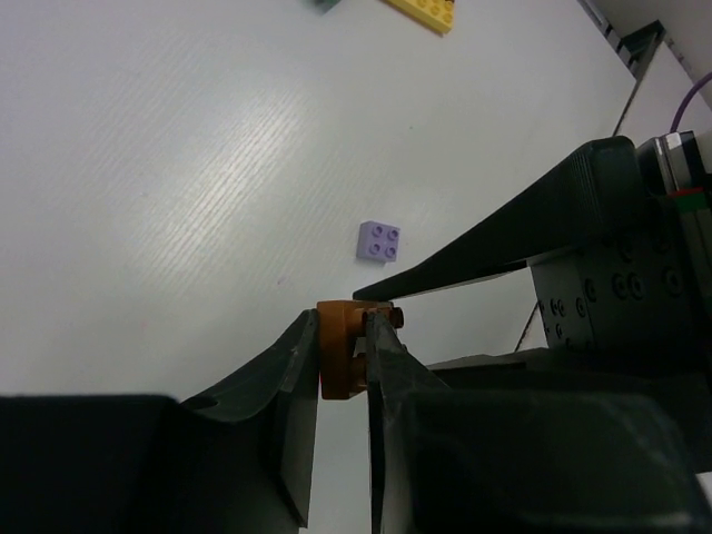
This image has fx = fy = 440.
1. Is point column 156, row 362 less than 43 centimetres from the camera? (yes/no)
Yes.
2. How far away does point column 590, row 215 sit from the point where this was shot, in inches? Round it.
4 inches or so.
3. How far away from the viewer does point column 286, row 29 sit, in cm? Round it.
Somewhere near 38 centimetres.
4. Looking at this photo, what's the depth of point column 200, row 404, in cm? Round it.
Estimated at 7 centimetres.
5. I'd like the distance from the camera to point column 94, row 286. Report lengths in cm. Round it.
Point column 94, row 286 sits about 31 centimetres away.
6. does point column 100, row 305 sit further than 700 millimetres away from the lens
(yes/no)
No.
